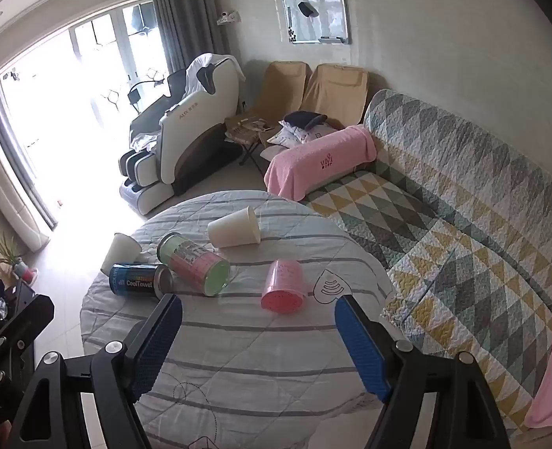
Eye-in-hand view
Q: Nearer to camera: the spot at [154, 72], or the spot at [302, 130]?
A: spot at [302, 130]
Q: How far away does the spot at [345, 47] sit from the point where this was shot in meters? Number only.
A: 1.22
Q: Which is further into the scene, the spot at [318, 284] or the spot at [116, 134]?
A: spot at [116, 134]
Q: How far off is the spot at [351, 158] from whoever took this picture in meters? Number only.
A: 1.18
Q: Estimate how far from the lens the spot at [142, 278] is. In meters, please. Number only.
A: 0.36
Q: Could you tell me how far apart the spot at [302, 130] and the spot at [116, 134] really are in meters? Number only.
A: 2.22
